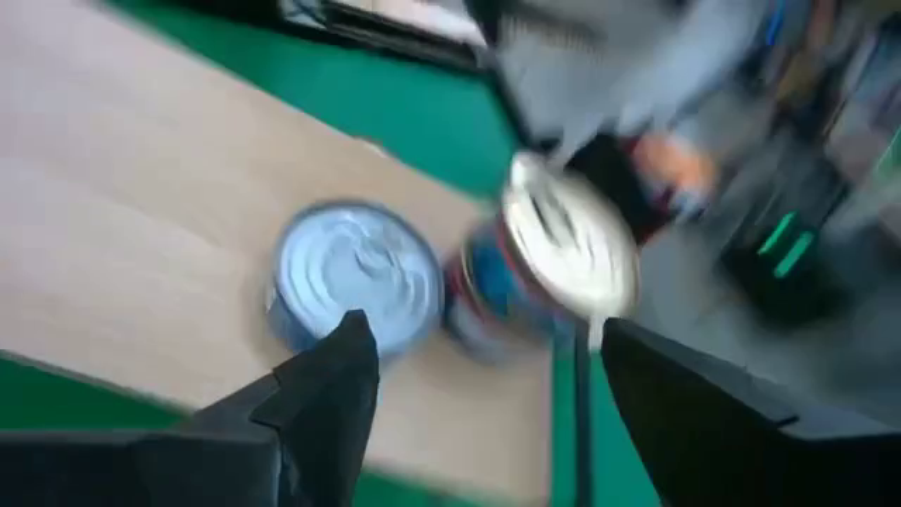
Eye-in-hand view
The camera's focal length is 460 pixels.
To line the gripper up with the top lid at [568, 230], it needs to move 48 millimeters right.
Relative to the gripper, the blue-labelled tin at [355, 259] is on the left.
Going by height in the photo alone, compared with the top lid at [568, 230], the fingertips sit lower.
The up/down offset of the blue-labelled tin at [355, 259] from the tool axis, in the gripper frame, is 25 millimeters down.
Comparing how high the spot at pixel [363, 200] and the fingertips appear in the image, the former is higher.
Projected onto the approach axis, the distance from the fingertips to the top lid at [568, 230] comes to 131 millimeters.
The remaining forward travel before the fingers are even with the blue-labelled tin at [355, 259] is 115 millimeters.
